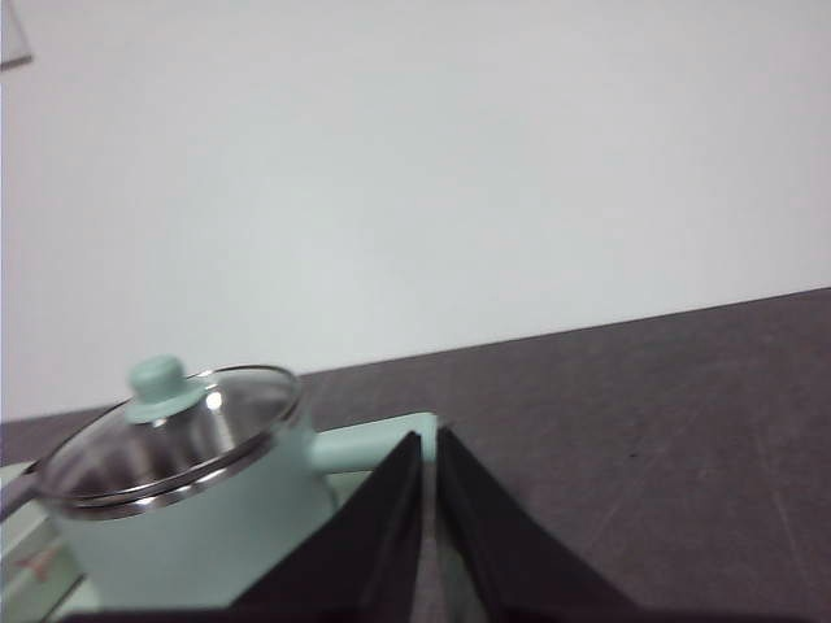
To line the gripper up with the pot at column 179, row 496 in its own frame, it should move 5.0 inches to the left and 5.0 inches down.
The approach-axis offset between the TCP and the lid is 7.3 inches.
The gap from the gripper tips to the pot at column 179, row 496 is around 9.0 inches.
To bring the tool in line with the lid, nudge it left.
